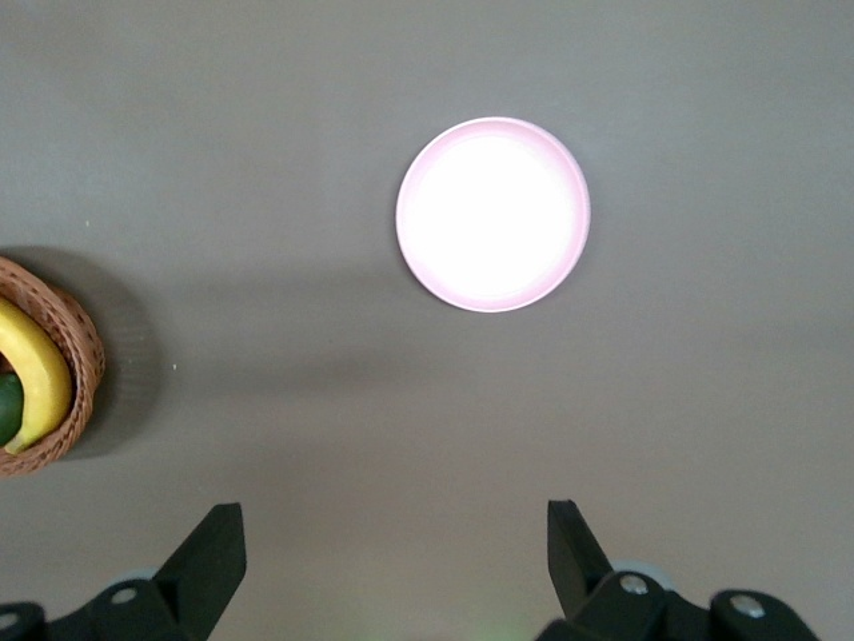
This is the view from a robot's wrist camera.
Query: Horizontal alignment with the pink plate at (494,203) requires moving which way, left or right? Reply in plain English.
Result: The answer is right.
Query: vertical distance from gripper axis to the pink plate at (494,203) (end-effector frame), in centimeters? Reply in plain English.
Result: Offset is 13.9 cm up.
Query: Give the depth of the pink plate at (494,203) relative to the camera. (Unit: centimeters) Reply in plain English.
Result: Its depth is about 53.8 cm.
